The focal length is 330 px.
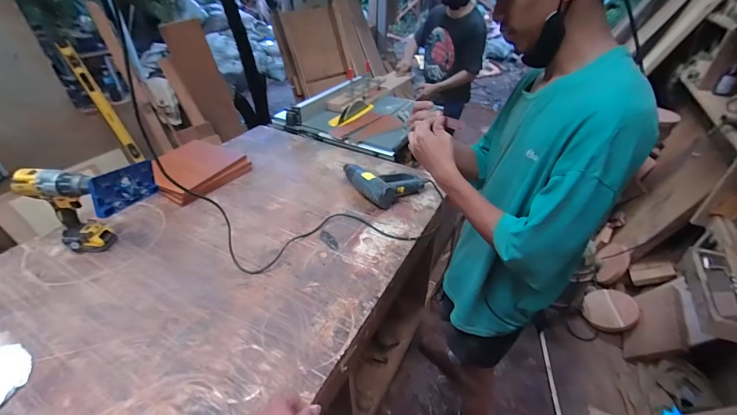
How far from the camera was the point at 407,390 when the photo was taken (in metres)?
1.41

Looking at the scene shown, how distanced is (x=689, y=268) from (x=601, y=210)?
98.8cm

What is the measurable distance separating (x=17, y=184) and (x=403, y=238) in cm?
97.3

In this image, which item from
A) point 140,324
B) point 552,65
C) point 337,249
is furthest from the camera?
point 337,249

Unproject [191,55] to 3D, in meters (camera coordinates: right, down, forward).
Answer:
(-1.093, -0.939, 2.006)

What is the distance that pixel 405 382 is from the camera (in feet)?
4.68

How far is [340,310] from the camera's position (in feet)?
2.50

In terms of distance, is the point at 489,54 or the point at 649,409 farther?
the point at 489,54

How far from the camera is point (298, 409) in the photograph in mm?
564

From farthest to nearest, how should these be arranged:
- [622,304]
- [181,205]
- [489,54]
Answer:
[489,54] > [622,304] > [181,205]

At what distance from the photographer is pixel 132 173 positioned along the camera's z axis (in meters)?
0.83

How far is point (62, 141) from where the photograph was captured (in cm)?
164.5

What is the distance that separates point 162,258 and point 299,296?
419 mm

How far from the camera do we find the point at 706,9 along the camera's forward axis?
70.52 inches

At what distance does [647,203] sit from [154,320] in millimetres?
2460

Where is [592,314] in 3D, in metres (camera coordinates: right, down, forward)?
(1.187, 0.564, 1.722)

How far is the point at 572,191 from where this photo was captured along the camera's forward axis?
48.1 centimetres

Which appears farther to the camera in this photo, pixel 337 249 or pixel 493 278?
pixel 337 249

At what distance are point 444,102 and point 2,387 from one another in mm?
2148

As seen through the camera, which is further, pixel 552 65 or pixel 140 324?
pixel 140 324

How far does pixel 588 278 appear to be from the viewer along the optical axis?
1.54 metres

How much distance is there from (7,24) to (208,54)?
2.917 ft

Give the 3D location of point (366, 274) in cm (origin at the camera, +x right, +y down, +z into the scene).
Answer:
(-0.4, 17.6, 85.3)
